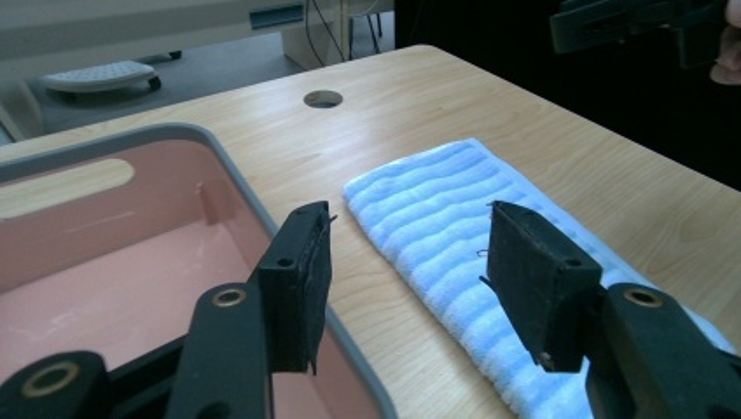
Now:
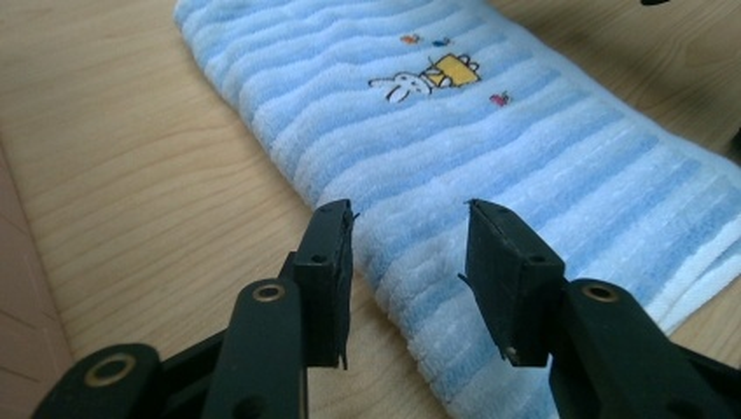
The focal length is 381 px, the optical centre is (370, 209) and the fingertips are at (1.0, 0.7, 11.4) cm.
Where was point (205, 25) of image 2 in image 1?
[368, 204]
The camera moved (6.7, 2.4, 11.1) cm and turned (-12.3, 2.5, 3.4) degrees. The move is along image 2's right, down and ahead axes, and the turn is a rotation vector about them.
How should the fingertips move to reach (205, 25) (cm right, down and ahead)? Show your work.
In image 1: (368, 204)
Lens distortion: small
Corrected for the turn = (368, 204) rotated by (12.3, -2.5, -3.4) degrees = (348, 121)
Disparity in x = 348 - 205 = 143 px
Pixels from centre = 348 - 370 = -22 px
Depth = (focal length * move right - pixels from centre * move ahead) / disparity = (381 * 6.7 - (-22) * 11.1) / 143 = (2552.7 - (-244.2)) / 143 = 2796.9 / 143 = 19.6 cm
Right of the camera ~ -8.6 cm
Down from the camera ~ -9.6 cm
Offset = (right, down, depth) - fingertips = (-8.6, -9.6, 19.6) - (1.0, 0.7, 11.4) = (-9.6, -10.3, 8.2) cm
Would the fingertips close on that exact spot? no
